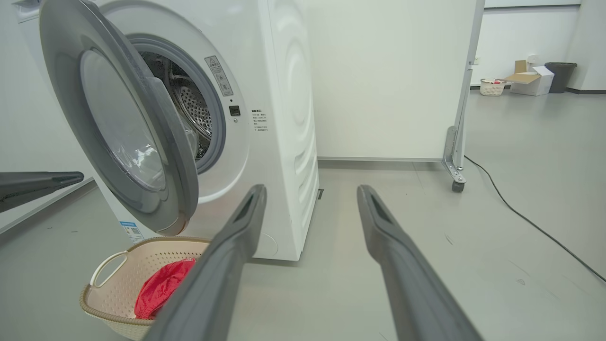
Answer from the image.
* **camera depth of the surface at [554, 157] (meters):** 1.085
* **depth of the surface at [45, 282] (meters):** 0.692
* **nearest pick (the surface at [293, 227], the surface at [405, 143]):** surface at [293, 227]
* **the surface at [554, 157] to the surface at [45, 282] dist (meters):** 2.135
